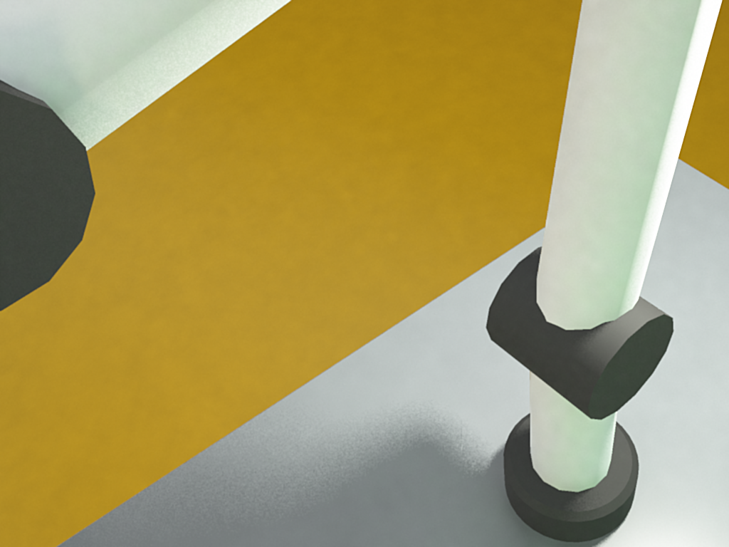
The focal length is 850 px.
is the surface at [61, 53] further away than 0.31 m from cam
Answer: No.
From the surface at [184, 66], how far is the surface at [61, 53], in m? Just the number.
Answer: 0.03
Looking at this photo, is the surface at [128, 411] farther from the camera than the surface at [81, 111]?
Answer: Yes.
Of the two, the surface at [462, 43] and the surface at [550, 159], which one is farther back?
Answer: surface at [462, 43]
